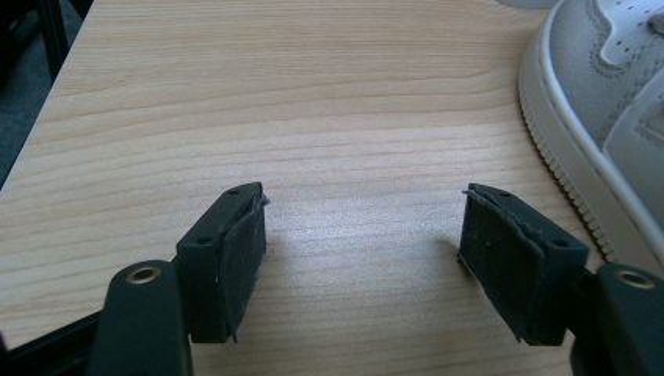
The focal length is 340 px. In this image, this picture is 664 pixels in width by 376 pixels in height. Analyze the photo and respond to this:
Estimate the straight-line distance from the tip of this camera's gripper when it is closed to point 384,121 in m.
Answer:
0.041

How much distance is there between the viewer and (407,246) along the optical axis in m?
0.108

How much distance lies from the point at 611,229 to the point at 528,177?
0.030 meters

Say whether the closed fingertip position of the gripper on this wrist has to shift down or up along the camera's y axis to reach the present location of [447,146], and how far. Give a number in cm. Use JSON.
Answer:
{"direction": "up", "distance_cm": 2.3}

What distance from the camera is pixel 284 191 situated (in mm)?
118

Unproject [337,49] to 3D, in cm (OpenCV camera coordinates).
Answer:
(0.2, -6.3, 15.5)

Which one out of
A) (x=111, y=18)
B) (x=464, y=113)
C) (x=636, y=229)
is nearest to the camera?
(x=636, y=229)

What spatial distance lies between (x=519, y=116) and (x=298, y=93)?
9.0 centimetres

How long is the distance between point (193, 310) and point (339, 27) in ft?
0.471

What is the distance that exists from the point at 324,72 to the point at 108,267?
0.108m

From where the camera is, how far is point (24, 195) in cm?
11.7

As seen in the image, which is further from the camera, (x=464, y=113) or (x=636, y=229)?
(x=464, y=113)

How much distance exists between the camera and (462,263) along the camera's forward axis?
4.15 inches

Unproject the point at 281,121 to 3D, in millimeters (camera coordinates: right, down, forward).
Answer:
(-20, -26, 134)

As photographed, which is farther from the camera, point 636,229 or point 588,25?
point 588,25

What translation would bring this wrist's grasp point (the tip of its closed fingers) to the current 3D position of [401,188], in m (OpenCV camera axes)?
(0.015, -0.007, 0.005)

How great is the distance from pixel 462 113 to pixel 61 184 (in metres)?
0.151

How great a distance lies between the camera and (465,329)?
0.096 m

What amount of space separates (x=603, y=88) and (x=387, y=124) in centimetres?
6.8

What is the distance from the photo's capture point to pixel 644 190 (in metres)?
0.089

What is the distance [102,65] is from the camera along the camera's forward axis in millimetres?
150

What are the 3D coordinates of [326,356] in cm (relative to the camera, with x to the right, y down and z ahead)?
(-0.2, 4.6, 9.2)

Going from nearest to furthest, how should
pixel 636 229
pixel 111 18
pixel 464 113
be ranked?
1. pixel 636 229
2. pixel 464 113
3. pixel 111 18

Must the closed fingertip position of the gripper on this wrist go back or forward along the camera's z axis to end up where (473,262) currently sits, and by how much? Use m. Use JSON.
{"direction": "back", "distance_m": 0.026}

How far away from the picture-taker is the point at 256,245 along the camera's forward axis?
0.276 ft

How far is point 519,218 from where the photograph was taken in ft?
0.235
